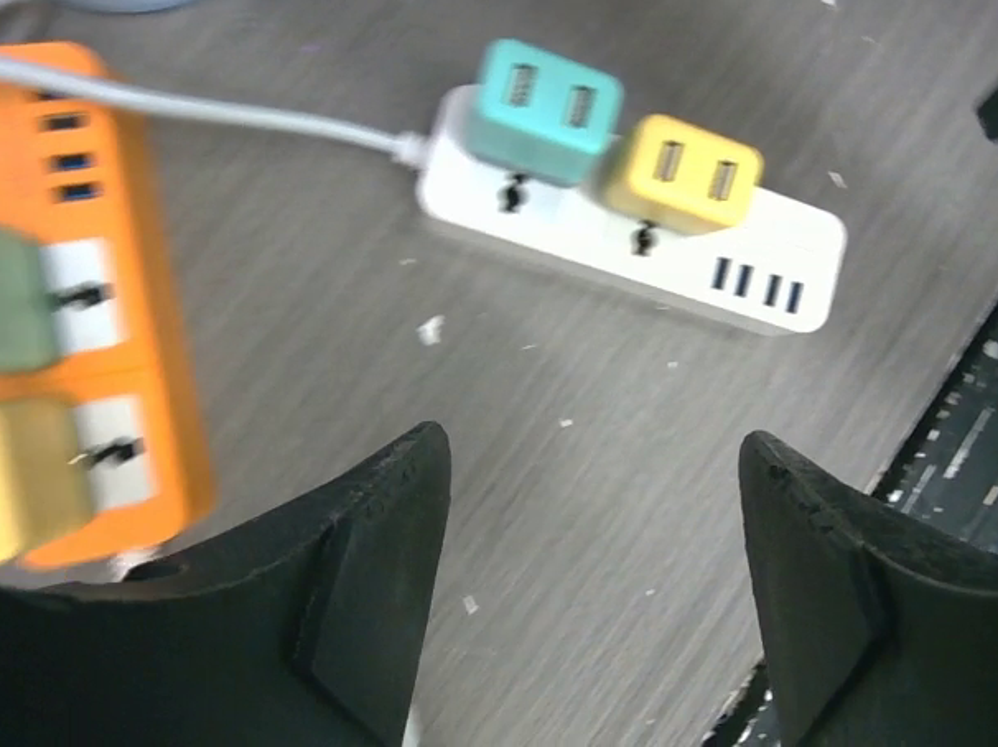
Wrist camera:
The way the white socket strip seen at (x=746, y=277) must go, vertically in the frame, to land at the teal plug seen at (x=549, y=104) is up.
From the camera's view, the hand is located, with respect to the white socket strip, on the left.
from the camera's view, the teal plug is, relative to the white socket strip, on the left.
